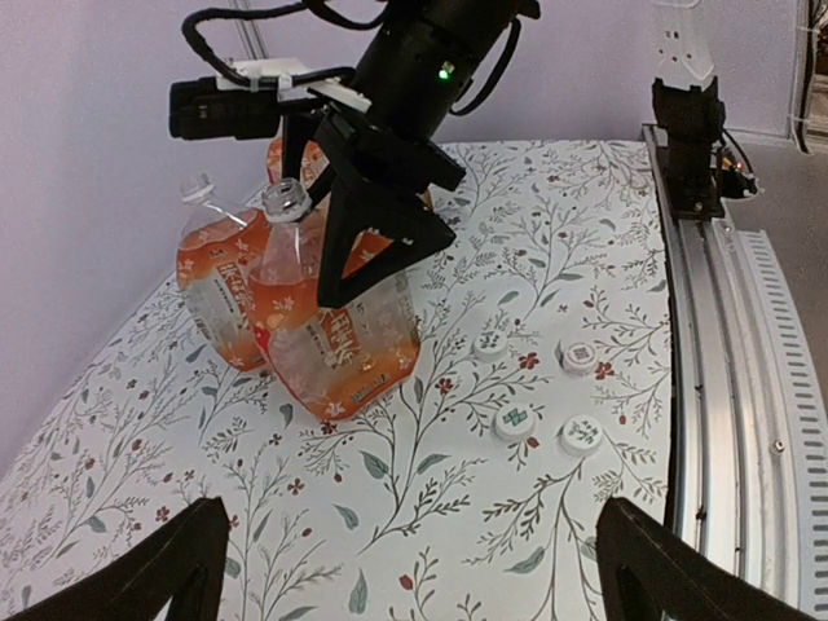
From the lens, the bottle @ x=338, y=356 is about 311 millimetres away.
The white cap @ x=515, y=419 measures 30 millimetres across.
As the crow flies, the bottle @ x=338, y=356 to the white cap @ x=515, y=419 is 136 millimetres.
